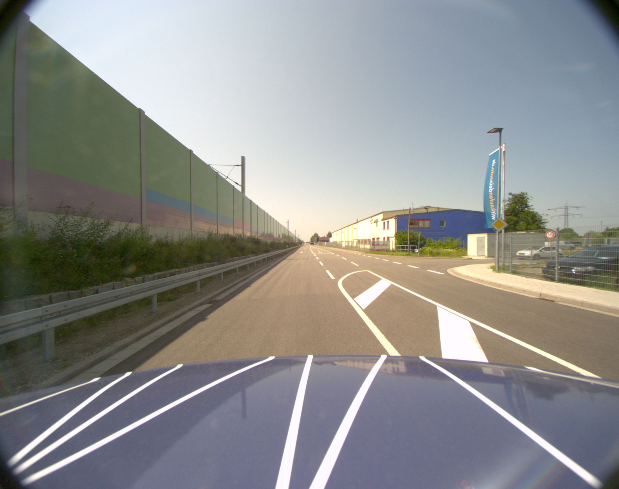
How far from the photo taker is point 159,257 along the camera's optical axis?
26.7ft

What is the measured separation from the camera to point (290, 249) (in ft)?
153

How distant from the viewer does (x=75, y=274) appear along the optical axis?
505cm

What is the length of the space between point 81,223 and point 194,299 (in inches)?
155

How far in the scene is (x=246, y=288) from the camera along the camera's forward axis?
28.3 feet

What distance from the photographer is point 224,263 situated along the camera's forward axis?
41.7 feet

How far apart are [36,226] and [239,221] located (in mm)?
16384

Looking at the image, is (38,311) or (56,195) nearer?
(38,311)

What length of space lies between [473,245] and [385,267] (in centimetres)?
1965

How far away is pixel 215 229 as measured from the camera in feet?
51.8

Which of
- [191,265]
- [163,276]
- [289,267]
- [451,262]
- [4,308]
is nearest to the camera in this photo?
[4,308]

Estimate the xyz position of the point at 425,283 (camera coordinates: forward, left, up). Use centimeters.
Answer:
(957, -505, -159)

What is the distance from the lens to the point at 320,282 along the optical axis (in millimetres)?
9284

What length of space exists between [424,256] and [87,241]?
2998 centimetres

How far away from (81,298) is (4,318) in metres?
1.20

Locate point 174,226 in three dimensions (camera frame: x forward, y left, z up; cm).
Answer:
(1084, 680, 103)

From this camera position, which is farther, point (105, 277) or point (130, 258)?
point (130, 258)

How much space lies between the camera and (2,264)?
339 centimetres

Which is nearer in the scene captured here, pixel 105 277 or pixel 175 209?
pixel 105 277

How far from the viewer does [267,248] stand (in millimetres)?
30517

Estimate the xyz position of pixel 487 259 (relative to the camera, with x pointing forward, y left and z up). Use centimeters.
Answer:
(2505, -2033, -147)

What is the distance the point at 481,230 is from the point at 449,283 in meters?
37.8

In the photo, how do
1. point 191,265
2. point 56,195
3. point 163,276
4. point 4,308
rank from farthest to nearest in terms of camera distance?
point 191,265, point 163,276, point 56,195, point 4,308
